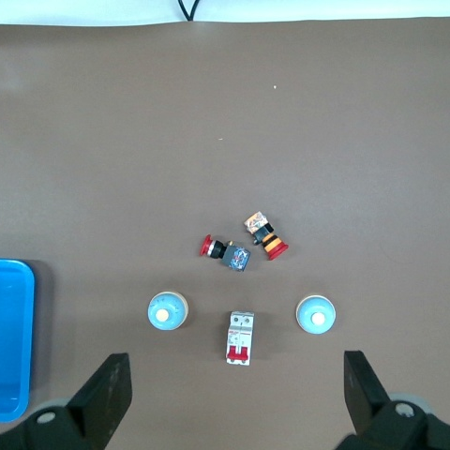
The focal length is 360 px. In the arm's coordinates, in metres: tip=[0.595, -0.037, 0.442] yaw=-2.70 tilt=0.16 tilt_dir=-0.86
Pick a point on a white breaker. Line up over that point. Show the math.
White breaker: pixel (241, 321)
Going straight down, the gripper lands at: (263, 271)
Offset right in the image ≈ -0.034 m
Offset up in the image ≈ -0.074 m
Image right, in the arm's axes = (cos(yaw), sin(yaw)) = (cos(-2.70), sin(-2.70)) = (-0.904, -0.427)
Image up, in the arm's axes = (-sin(yaw), cos(yaw)) = (0.427, -0.904)
Move = offset right · image right + offset up · image up = -0.034 · (-0.904, -0.427) + (-0.074) · (0.427, -0.904) = (-0.001, 0.081) m
Target = tip + move = (0.595, -0.037) + (-0.001, 0.081) = (0.594, 0.044) m
Distance to move = √((-0.001)² + 0.081²) = 0.081 m
Lined up to begin with (within 0.02 m)? 0.081 ≥ 0.02, so no
